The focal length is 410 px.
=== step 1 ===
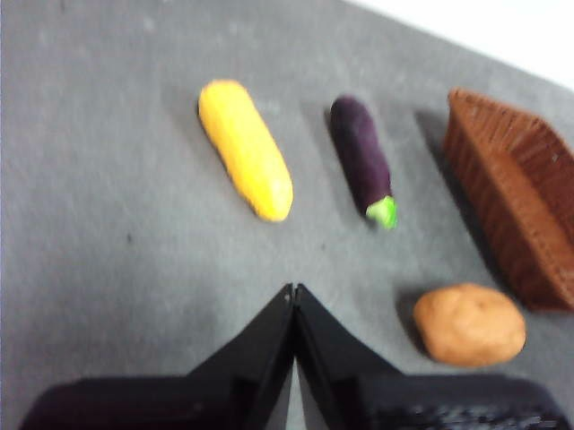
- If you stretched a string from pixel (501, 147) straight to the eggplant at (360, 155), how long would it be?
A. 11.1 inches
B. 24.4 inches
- A
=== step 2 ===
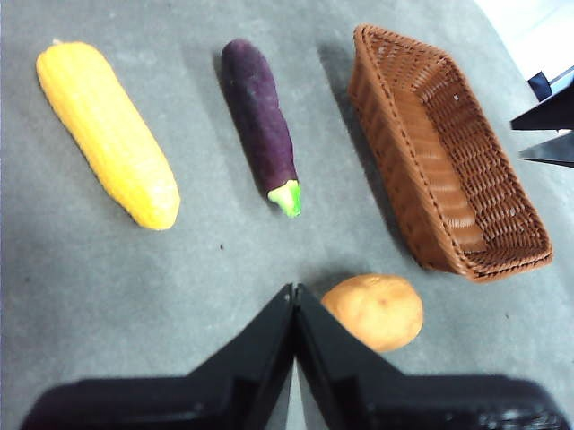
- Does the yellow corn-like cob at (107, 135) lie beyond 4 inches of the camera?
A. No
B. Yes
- B
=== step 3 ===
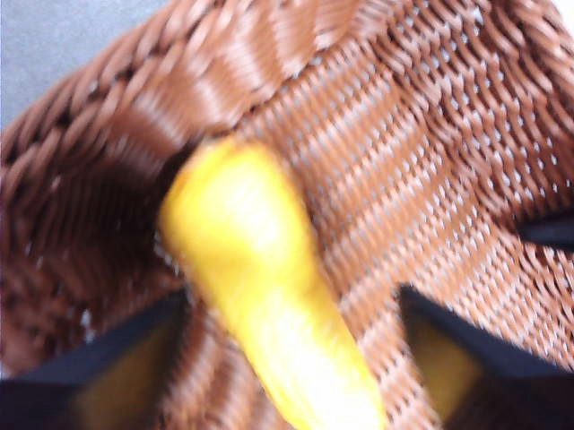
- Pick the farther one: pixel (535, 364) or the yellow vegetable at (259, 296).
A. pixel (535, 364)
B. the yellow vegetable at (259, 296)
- B
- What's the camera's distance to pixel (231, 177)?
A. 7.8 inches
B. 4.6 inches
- A
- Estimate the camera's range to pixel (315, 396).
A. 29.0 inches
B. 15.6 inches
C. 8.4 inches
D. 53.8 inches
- C
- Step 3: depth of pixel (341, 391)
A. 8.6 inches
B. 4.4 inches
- A
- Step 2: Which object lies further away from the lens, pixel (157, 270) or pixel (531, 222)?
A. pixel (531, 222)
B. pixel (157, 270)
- A
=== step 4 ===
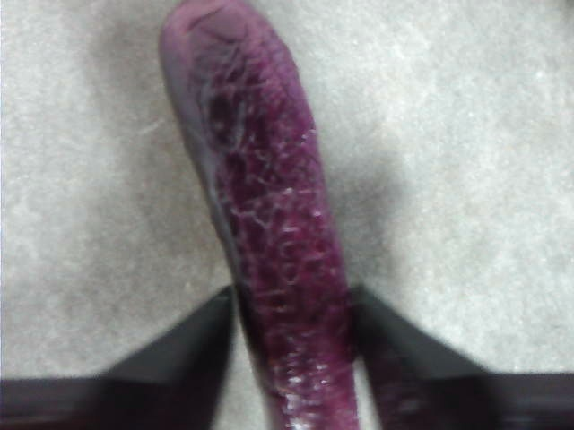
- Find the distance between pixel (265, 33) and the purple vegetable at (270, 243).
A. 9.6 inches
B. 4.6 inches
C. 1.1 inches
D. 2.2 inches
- D
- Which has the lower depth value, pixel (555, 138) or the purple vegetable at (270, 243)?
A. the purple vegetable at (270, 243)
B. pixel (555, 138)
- A
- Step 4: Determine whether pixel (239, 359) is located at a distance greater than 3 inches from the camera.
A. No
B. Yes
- B
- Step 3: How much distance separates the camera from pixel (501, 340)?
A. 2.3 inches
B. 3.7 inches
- B
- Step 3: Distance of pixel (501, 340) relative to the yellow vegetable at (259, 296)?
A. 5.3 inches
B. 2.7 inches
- A
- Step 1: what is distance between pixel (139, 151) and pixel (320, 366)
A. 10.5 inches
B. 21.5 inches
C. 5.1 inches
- A
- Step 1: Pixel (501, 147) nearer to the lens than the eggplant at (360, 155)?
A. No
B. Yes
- A
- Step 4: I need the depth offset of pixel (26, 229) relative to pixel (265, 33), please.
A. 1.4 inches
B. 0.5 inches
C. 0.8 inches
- A
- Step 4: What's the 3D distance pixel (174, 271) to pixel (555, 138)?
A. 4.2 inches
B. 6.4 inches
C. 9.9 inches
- B
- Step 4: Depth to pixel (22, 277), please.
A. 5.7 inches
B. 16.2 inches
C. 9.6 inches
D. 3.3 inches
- A
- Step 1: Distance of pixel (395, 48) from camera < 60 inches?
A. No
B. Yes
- B
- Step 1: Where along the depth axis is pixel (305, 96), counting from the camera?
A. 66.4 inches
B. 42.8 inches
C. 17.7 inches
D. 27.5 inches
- C
